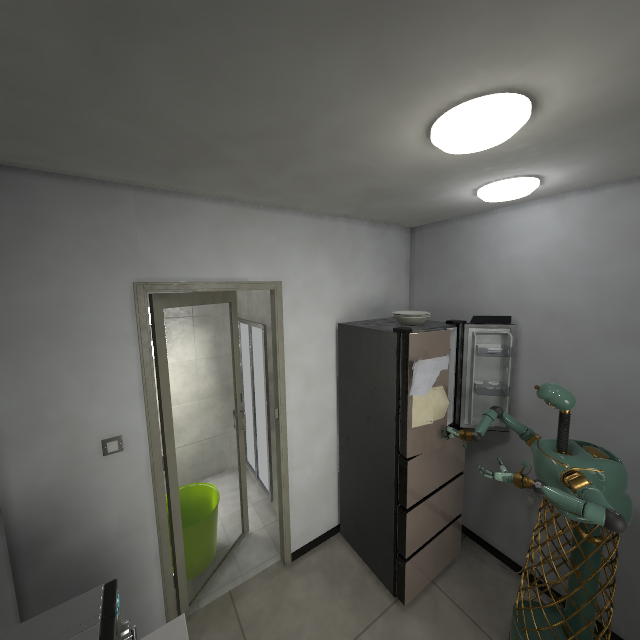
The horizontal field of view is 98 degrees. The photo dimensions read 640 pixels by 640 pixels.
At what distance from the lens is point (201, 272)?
1.590 metres

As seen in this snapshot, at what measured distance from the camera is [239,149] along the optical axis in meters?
1.046

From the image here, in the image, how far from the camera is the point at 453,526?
2.019 meters

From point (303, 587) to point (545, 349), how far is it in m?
2.291

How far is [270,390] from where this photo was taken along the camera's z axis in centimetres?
246.3

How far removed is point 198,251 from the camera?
1.571 meters

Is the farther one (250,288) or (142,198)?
(250,288)

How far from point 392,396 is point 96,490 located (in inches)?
65.04

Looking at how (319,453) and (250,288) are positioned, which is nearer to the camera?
(250,288)

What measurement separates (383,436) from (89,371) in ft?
5.488

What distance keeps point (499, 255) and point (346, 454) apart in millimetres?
1837

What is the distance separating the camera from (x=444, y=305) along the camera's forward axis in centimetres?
232.0

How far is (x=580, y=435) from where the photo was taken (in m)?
1.659

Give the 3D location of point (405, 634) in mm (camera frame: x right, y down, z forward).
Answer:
(513, 1888, 1670)

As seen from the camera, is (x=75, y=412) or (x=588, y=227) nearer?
(x=75, y=412)

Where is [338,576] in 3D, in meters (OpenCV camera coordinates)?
(0.134, 1.854, 2.010)

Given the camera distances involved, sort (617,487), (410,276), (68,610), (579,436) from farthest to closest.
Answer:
1. (410,276)
2. (579,436)
3. (617,487)
4. (68,610)

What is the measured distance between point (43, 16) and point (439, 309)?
8.012 ft

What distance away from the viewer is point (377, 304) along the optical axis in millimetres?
2391

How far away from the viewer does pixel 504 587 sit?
6.292ft

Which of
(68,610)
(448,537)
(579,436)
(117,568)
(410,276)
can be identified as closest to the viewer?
(68,610)

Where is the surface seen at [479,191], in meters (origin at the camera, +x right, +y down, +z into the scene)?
(0.874, -0.704, 1.524)

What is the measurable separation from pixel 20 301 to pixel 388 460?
2.071 meters
